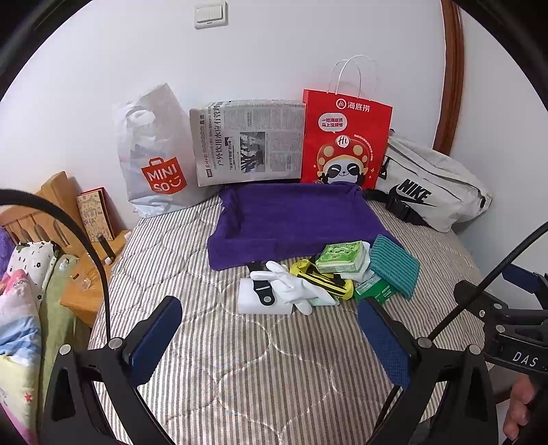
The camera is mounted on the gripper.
I need to know which is nearer the camera, point <371, 327> or point <311, 377>.
point <371, 327>
camera to point <231, 98> distance pls
Measure in centimeters. Leave out the unit.
45.4
Roughly how much farther back than point <387, 308> is point <271, 233> in centimeters? Leave out the unit.
13.3
For this image, determine the depth of point <200, 134>. Measure in centimeters. Leave out the unit.
43.1
From the camera, how far is point <409, 213> in centimeters? Leave out the unit.
47.0
Could you work out the distance between point <200, 134> and point <311, 377> in centimeters? Leave out the unit.
52.2
